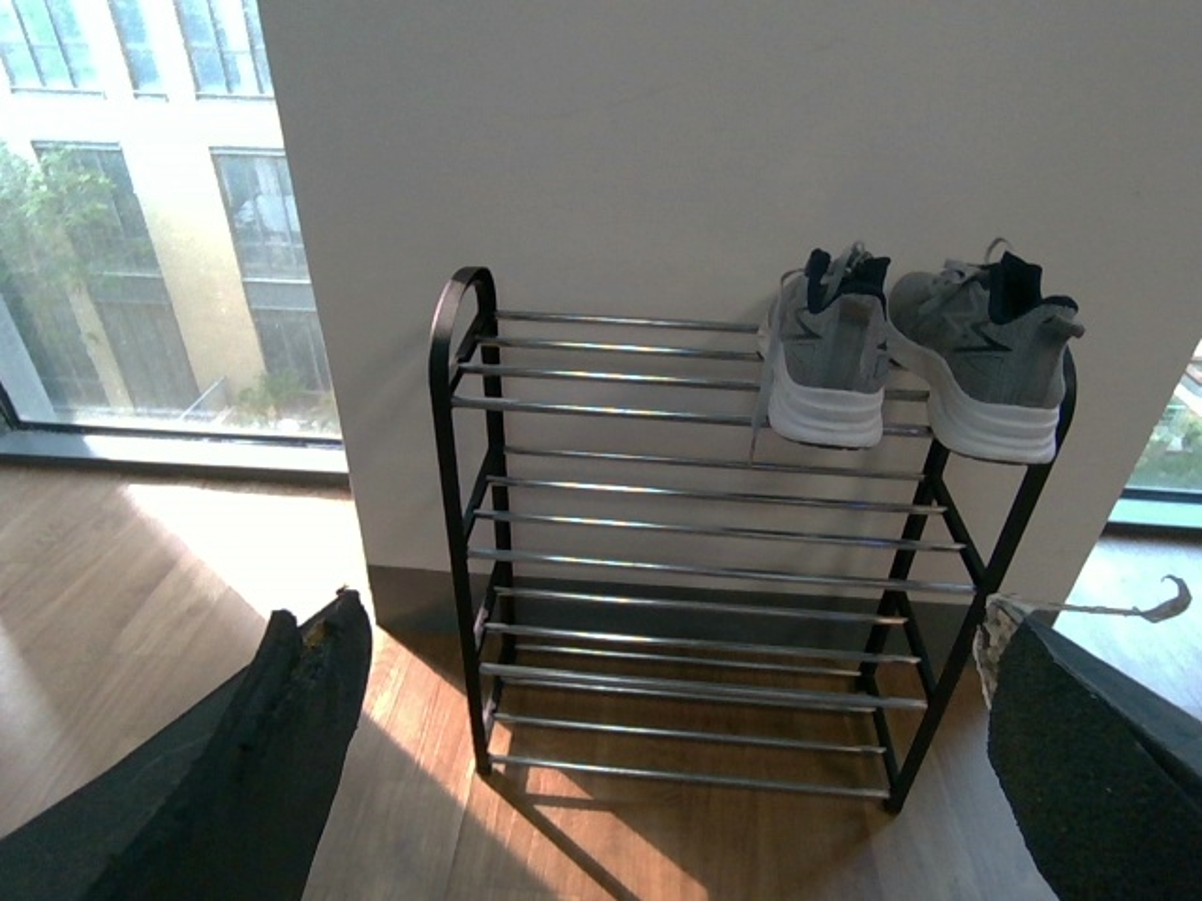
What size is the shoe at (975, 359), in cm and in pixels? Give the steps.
Actual size: about 13.1 cm
Endpoints: (955, 450), (997, 264)
Apparent size = sqrt((997 - 955)^2 + (450 - 264)^2) = 191 px
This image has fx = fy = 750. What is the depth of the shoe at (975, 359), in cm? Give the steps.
Distance = focal length * actual size / apparent size = 750 * 13.1 / 191 = 51.4 cm
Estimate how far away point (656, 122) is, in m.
0.634
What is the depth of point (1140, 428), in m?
0.758
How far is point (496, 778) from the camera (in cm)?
83.6
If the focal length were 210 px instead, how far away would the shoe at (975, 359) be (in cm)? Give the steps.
Distance = focal length * actual size / apparent size = 210 * 13.1 / 191 = 14.4 cm
